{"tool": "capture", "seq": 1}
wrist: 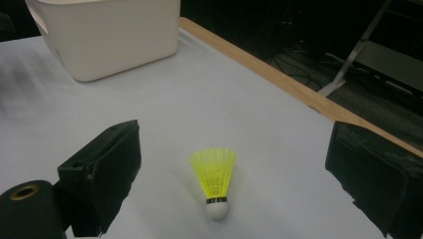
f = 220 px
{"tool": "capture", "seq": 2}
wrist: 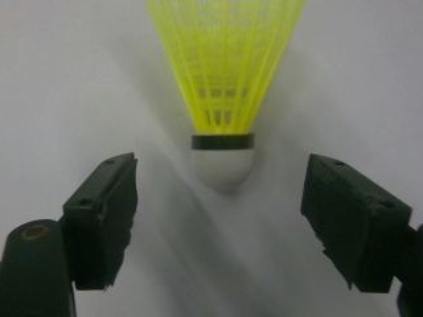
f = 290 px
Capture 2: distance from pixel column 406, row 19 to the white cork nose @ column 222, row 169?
approx. 5.8 inches
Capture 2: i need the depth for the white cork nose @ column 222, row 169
approx. 4.6 inches
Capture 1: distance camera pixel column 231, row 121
approx. 15.4 inches
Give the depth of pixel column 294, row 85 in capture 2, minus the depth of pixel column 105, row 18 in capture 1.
-7.9 inches
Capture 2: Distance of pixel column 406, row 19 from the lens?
approx. 6.8 inches
